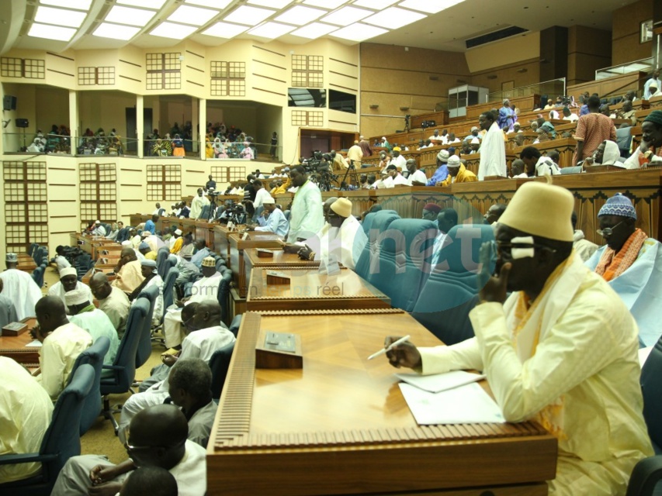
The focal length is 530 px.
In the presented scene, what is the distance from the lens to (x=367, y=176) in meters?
11.7

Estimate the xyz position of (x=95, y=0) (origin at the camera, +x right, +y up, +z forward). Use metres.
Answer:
(-6.20, 6.53, 14.06)

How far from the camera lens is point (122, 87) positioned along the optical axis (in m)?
18.8

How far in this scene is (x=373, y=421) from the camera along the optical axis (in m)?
1.39

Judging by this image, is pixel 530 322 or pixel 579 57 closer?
pixel 530 322

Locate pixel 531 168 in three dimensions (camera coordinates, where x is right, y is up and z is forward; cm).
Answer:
(244, 97, 653)

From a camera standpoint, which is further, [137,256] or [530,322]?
[137,256]

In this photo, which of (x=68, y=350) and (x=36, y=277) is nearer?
(x=68, y=350)

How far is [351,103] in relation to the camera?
2288 centimetres

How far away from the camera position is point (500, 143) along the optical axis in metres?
7.24

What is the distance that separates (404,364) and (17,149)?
64.1ft

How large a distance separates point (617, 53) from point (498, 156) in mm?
14380

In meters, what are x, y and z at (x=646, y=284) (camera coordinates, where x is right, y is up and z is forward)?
(1.64, -0.19, 2.80)

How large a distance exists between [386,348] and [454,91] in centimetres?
2302

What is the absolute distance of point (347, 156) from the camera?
18033mm

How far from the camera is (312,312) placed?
8.16 ft

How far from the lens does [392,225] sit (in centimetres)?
379

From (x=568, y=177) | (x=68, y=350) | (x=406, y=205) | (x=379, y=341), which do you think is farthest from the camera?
(x=406, y=205)

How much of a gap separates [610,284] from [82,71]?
1992 cm

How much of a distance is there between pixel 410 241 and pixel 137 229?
11.9m

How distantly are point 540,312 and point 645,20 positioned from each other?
1990 centimetres

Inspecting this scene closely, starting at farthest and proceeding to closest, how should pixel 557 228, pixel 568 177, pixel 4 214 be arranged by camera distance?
pixel 4 214 → pixel 568 177 → pixel 557 228

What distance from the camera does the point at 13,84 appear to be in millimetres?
19021
